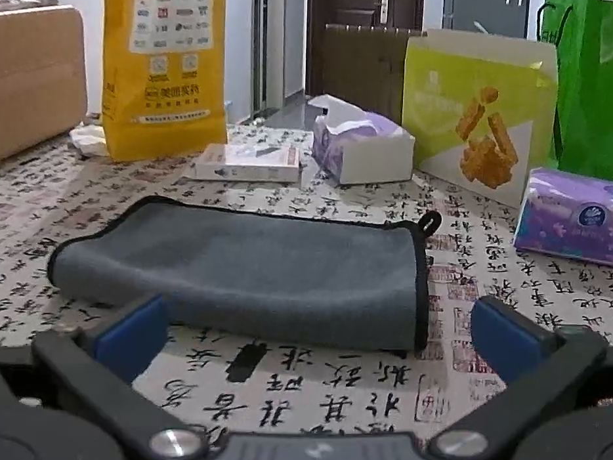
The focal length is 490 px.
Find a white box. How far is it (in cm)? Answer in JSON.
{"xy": [245, 163], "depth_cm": 60.0}
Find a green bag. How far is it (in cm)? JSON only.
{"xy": [591, 30], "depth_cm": 50.6}
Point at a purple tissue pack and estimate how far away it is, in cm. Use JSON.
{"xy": [576, 216], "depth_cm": 40.9}
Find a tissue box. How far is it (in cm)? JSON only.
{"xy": [358, 146], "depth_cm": 58.7}
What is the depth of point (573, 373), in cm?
7.0
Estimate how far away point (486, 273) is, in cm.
40.8
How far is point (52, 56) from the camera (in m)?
0.709
